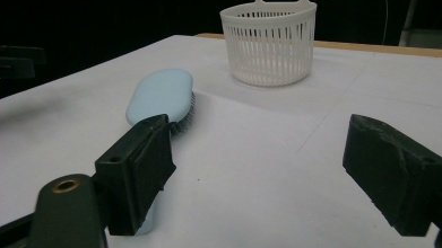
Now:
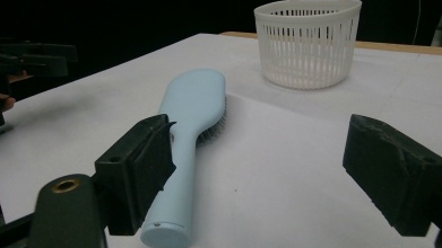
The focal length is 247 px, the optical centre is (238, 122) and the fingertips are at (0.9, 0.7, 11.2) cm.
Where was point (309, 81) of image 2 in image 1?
[273, 79]
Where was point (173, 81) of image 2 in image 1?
[142, 81]
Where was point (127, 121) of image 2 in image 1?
[98, 121]
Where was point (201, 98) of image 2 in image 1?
[168, 96]
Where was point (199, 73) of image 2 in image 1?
[167, 73]
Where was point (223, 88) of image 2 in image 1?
[190, 87]
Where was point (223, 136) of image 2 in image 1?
[190, 132]
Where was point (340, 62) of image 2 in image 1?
[300, 60]
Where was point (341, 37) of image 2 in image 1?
[301, 37]
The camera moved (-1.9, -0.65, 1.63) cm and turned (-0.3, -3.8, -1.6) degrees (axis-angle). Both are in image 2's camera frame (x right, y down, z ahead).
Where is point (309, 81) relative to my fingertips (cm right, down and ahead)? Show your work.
Match in image 1: (273, 79)
Lens distortion: small
Corrected for the turn = (273, 79) rotated by (0.3, 3.8, 1.6) degrees = (291, 78)
Shift in x = 291 - 309 = -18 px
Pixels from centre = 291 - 238 = 53 px
Depth = (focal length * move right - pixels from centre * move ahead) / shift = (247 * (-1.9) - 53 * 1.63) / (-18) = (-469.3 - 86.39) / (-18) = -555.69 / (-18) = 30.9 cm
Right of the camera = (x - centre x) * depth / focal length = (309 - 238) * 30.9 / 247 = 8.9 cm
Down from the camera = (y - centre y) * depth / focal length = (81 - 122) * 30.9 / 247 = -5.1 cm
Offset = (right, down, depth) - fingertips = (8.9, -5.1, 30.9) - (0.9, 0.7, 11.2) = (8.0, -5.8, 19.7) cm
Would closing now pinch that exact spot? no
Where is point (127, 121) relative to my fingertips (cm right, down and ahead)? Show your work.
Match in image 1: (98, 121)
Lens distortion: small
Corrected for the turn = (98, 121) rotated by (0.3, 3.8, 1.6) degrees = (119, 116)
Shift in x = 119 - 127 = -8 px, too small to triangulate
Estimated depth ≈ 31.6 cm
Right of the camera = (x - centre x) * depth / focal length = (127 - 238) * 31.6 / 247 = -14.2 cm
Down from the camera = (y - centre y) * depth / focal length = (121 - 122) * 31.6 / 247 = -0.1 cm
Offset = (right, down, depth) - fingertips = (-14.2, -0.1, 31.6) - (0.9, 0.7, 11.2) = (-15.1, -0.8, 20.4) cm
Would closing now pinch that exact spot? no
